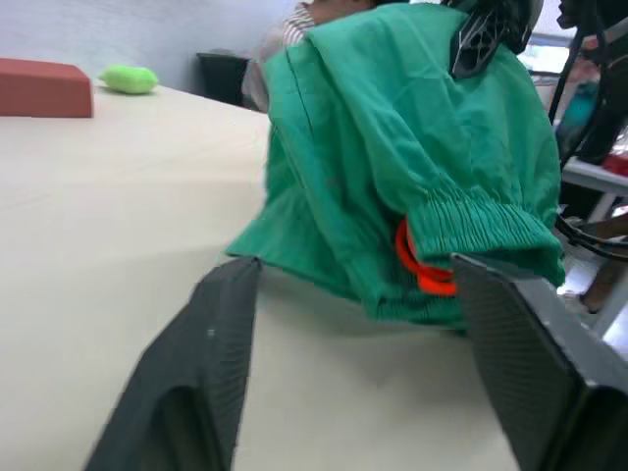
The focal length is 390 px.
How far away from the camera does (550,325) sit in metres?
0.062

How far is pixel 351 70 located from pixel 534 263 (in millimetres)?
127

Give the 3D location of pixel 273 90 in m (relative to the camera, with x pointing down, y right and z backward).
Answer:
(-0.077, -0.021, -0.207)

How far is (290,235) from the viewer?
0.721 ft

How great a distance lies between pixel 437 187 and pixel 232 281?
0.437 ft

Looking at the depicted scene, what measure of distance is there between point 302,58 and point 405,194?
0.096 metres

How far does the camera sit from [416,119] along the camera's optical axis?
0.650ft

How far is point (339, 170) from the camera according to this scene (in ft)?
0.660

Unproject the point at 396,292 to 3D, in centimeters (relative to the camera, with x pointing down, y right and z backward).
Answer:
(3.0, 4.3, -19.9)

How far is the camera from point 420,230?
6.91 inches

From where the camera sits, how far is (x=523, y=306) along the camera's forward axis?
6.6 centimetres

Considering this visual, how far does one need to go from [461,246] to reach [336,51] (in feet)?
0.392

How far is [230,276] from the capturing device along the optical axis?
0.079m

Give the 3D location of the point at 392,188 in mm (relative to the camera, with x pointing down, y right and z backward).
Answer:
(-22, 38, -184)

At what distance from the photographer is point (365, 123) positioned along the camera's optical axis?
0.608 ft

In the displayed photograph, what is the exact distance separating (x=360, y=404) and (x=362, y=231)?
0.084 m

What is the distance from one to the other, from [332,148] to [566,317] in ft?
0.501

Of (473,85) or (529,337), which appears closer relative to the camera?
(529,337)

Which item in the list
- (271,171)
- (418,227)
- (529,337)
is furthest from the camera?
(271,171)

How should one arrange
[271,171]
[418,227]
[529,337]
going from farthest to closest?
[271,171], [418,227], [529,337]

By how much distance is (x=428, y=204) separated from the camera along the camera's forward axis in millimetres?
180

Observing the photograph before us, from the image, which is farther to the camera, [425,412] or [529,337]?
[425,412]

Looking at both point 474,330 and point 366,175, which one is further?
point 366,175
